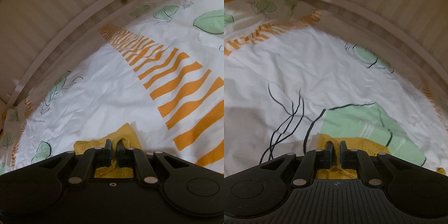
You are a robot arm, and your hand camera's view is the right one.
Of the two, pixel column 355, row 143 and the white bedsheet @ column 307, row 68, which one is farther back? My answer is the white bedsheet @ column 307, row 68.
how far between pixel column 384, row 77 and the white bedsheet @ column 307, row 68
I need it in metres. Somewhere around 0.297 m.
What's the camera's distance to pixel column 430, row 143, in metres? Maybe 0.283 m.
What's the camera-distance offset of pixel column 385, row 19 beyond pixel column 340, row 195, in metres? Pixel column 385, row 19 is farther by 0.620 m.
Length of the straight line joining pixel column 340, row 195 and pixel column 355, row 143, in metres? ~0.150 m
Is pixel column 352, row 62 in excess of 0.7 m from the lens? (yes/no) No
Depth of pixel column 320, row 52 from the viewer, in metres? About 0.365 m from the camera.
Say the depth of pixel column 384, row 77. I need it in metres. Around 0.444 m.
